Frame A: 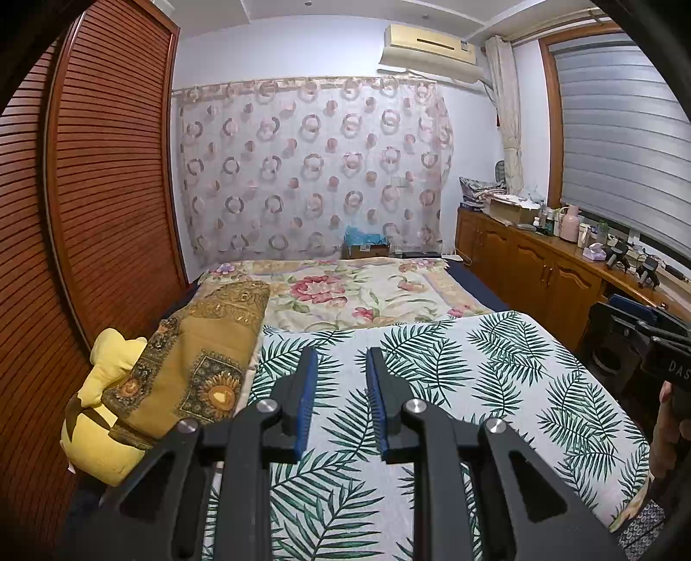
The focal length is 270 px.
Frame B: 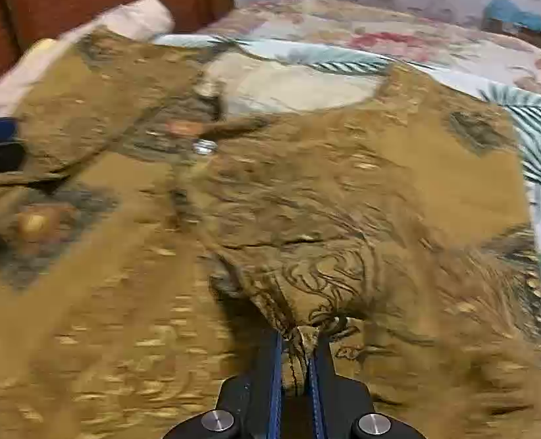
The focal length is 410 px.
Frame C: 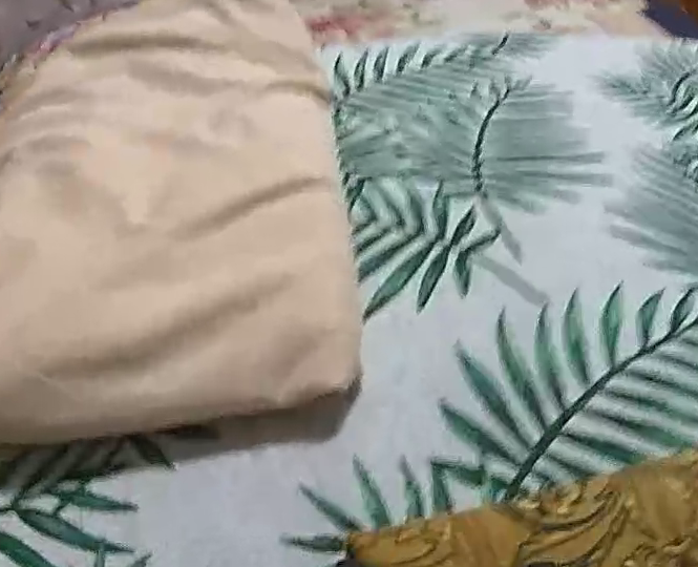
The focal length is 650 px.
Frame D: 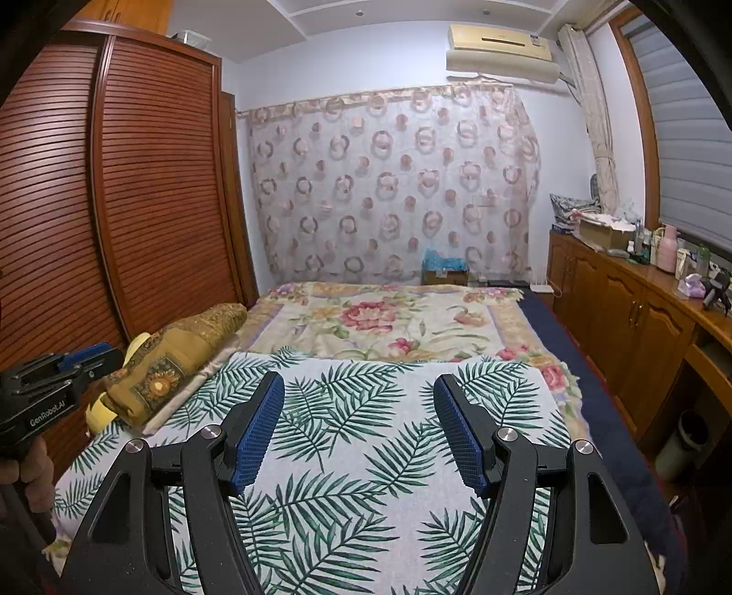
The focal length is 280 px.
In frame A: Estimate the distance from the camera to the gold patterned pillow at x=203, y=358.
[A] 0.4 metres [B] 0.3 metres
B
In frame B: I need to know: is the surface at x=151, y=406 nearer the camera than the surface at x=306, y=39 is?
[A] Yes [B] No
A
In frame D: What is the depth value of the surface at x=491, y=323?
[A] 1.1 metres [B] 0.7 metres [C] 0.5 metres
A
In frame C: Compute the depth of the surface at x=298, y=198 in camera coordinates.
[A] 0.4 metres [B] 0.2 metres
B
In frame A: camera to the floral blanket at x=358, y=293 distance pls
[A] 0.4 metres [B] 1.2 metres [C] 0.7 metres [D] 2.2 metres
B
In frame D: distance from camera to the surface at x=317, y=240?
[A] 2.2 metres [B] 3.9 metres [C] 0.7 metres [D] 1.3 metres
A
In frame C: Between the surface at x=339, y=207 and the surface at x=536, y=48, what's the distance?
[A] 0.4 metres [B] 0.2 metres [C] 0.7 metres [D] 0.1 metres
B
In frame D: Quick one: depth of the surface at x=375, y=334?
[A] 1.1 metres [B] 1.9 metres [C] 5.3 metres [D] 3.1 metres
A
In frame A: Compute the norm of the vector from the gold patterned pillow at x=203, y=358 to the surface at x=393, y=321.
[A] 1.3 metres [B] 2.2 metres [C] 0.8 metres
C
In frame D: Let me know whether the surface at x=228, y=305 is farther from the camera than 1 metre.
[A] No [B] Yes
A
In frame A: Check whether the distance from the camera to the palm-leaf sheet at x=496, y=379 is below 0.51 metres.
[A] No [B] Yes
B
